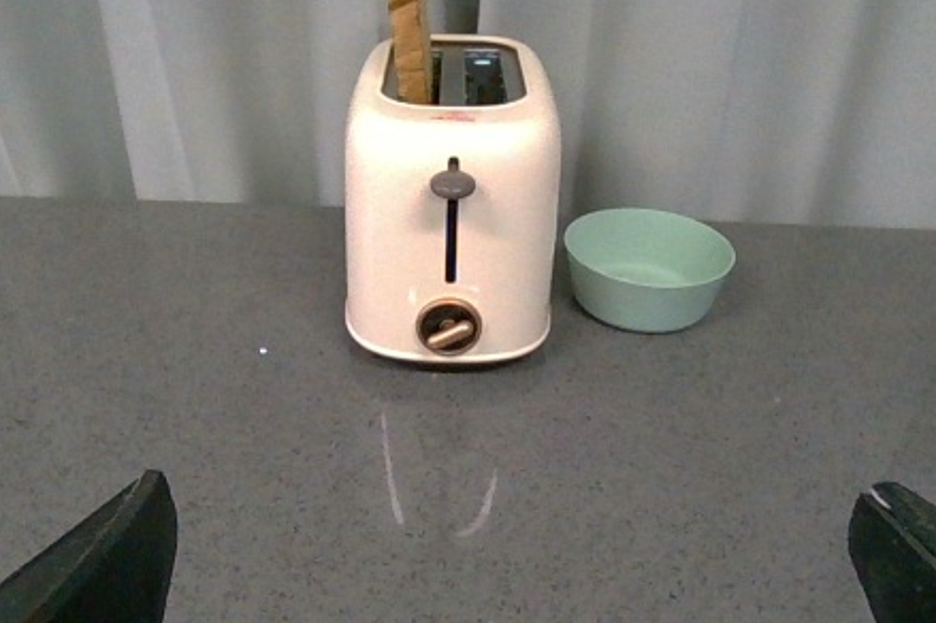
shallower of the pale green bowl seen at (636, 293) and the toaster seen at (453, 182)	the toaster
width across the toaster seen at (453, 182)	4.8 in
